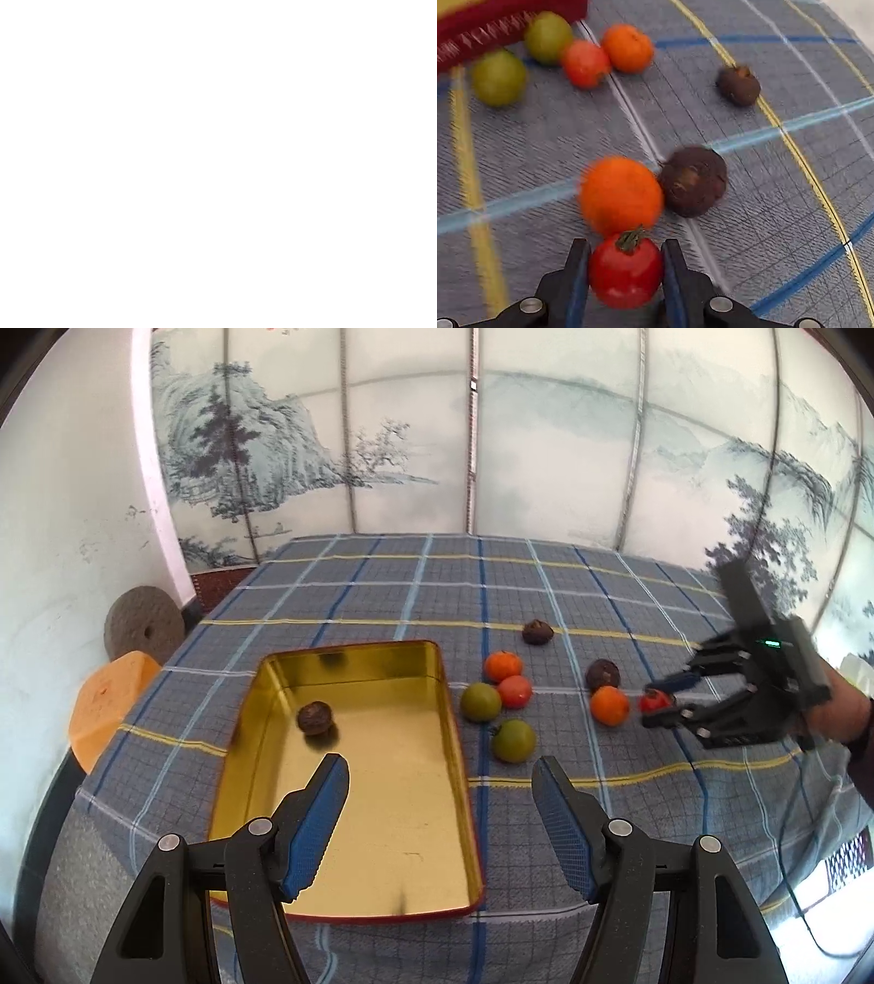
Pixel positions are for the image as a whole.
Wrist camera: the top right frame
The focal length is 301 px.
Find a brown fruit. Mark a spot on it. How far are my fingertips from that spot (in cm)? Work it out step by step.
Where the fingertips would meet: at (628, 254), depth ≈ 12.9 cm
Brown fruit: at (693, 181), depth ≈ 14.8 cm
Ahead = object depth − fingertip depth = 14.8 − 12.9 = 1.9 cm
Right of the fingertips ≈ 3.3 cm
Down from the fingertips ≈ -3.2 cm
Straight-line distance = √(ahead² + right² + down²) = √(1.9² + 3.3² + (-3.2)²) = 5.0 cm
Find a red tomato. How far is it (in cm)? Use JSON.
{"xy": [626, 272], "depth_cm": 10.4}
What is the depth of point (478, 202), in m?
0.15
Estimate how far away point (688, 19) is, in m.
0.26
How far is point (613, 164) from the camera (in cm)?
13.9
